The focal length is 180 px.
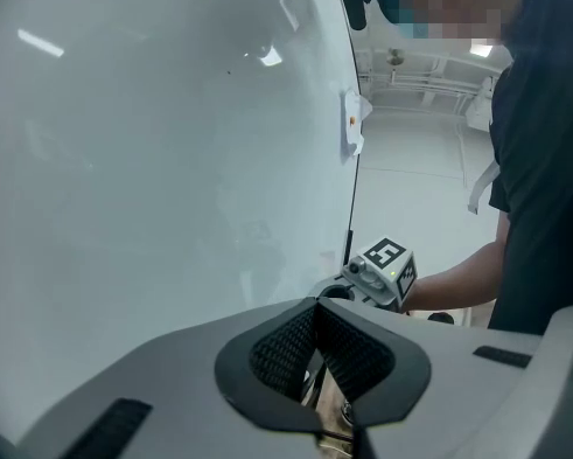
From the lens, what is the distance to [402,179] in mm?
1804

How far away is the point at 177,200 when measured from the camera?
101 mm

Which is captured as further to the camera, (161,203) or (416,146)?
(416,146)

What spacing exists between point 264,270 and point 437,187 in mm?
2349

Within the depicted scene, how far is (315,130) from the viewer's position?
9.65 inches

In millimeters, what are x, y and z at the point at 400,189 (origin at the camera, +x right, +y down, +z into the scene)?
(1364, -460, 1805)

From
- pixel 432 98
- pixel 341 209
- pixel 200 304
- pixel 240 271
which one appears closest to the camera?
pixel 200 304

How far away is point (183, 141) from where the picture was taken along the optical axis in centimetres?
9.4

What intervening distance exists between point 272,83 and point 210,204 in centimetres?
13.1

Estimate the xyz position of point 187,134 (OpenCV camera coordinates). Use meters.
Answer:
(-0.062, -0.055, 0.094)

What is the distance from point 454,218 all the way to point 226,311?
7.875 ft

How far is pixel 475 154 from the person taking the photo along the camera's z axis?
135.6 centimetres

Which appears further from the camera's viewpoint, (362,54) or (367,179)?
(367,179)

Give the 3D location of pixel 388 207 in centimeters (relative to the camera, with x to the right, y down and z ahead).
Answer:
(119.7, -24.7, 186.2)

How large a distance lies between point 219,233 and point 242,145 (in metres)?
0.071

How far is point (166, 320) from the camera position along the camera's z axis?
4.08 inches

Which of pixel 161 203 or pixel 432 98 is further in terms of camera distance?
pixel 432 98

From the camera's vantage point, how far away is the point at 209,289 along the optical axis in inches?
5.28

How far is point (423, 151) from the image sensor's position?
1686mm

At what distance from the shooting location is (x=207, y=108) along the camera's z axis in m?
0.098

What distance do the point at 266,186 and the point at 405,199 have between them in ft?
7.089

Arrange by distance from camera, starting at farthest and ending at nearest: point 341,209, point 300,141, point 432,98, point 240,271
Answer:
point 432,98, point 341,209, point 300,141, point 240,271

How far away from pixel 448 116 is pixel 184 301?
306.8 centimetres
